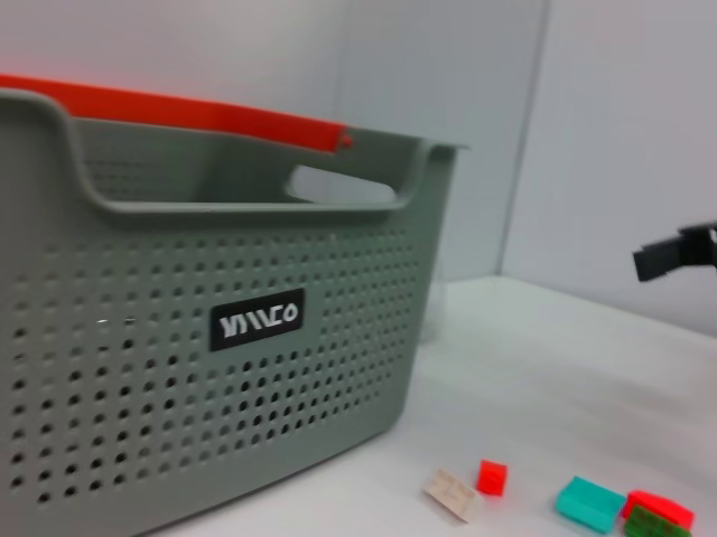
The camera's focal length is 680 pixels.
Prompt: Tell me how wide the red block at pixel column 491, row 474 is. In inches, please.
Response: 0.6 in

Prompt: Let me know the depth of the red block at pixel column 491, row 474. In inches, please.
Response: 15.8 in

